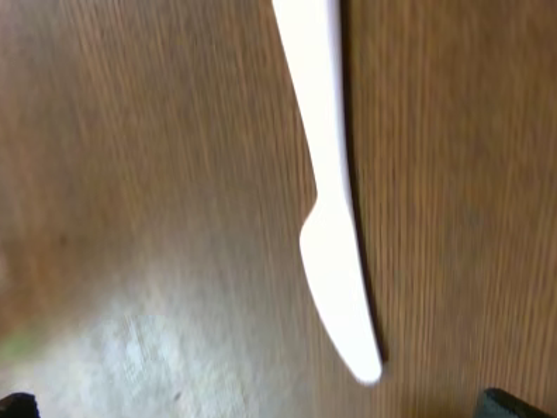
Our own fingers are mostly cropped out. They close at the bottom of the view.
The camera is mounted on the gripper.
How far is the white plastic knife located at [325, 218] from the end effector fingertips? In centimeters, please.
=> 9.8 centimeters
